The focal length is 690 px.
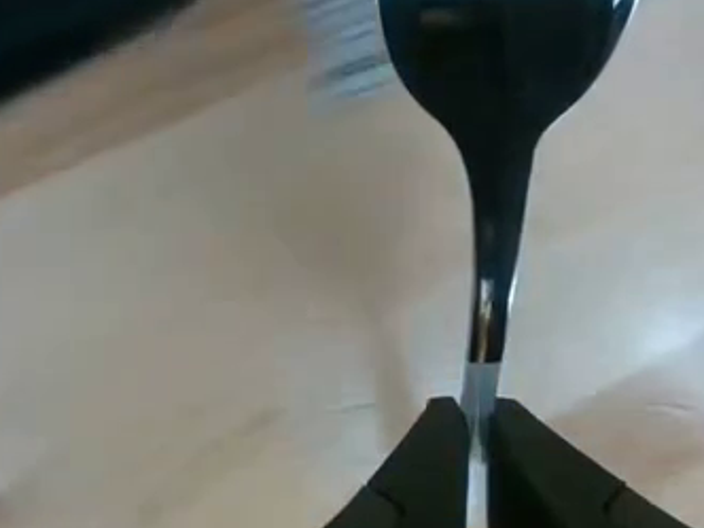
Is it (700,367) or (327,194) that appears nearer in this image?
(327,194)

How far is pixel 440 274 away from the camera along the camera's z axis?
0.125 meters

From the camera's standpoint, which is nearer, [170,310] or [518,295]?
[170,310]

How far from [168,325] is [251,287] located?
0.014m

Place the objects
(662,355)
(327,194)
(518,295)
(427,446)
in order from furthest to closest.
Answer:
(662,355) > (518,295) > (327,194) > (427,446)

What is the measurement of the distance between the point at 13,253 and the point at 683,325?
136 millimetres

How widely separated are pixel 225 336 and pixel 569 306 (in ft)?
0.229

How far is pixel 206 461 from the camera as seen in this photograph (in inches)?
5.01

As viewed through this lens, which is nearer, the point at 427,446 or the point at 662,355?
the point at 427,446

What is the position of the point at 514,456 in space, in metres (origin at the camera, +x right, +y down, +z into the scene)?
(0.020, 0.024, 0.081)

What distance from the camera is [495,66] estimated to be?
90 mm

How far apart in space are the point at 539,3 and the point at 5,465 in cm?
10.7

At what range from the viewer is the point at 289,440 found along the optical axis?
5.16 inches

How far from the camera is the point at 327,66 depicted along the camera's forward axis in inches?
4.07

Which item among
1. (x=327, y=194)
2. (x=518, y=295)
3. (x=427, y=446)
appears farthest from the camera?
(x=518, y=295)

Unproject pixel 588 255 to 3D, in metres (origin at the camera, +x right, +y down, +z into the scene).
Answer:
(0.048, -0.002, 0.135)

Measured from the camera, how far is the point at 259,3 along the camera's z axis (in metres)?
0.097

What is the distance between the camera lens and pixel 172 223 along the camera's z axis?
10.6 cm

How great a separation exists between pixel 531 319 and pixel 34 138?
0.305ft

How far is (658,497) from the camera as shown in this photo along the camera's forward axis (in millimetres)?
181

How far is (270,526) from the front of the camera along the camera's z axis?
5.51 inches

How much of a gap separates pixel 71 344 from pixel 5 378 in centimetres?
1.1

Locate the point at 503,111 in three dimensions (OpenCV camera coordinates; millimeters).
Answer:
(20, -20, 92)
